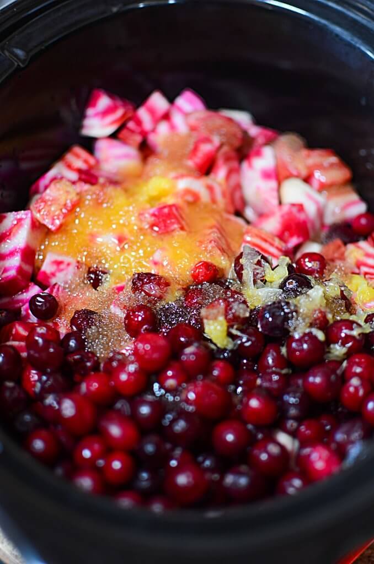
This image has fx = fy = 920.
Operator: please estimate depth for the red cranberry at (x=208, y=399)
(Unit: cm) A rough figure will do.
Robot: 34
